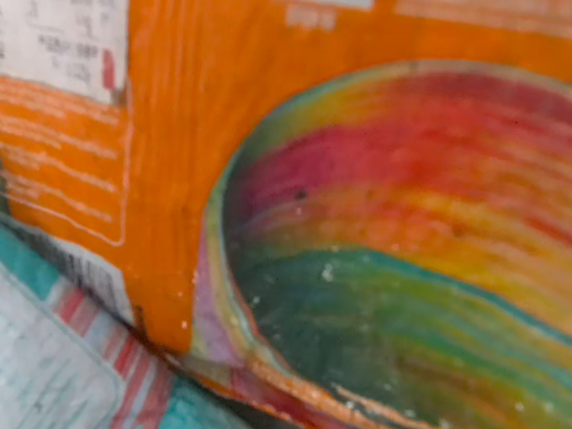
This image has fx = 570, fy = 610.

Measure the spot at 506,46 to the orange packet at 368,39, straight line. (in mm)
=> 13 millimeters
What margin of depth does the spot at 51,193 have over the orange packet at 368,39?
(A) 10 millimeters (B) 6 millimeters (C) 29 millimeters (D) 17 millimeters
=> C
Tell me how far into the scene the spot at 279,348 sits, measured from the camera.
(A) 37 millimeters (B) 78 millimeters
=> B
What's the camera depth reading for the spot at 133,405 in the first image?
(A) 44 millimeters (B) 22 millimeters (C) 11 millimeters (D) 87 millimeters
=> D
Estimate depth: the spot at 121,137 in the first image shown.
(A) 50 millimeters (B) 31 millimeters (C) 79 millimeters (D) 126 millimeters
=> C
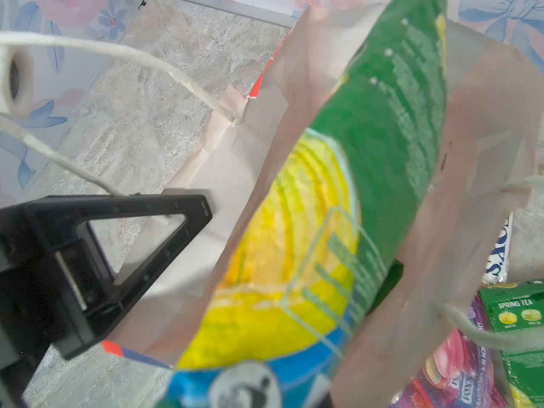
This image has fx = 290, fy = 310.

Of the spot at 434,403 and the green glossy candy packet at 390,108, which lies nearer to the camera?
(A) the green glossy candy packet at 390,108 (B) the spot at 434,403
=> A
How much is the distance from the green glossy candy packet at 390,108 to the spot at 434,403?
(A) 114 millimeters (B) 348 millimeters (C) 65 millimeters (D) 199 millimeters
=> B
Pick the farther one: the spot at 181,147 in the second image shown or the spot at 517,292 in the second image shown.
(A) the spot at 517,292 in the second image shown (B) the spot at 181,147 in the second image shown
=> B
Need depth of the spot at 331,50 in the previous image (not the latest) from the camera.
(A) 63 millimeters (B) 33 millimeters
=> A
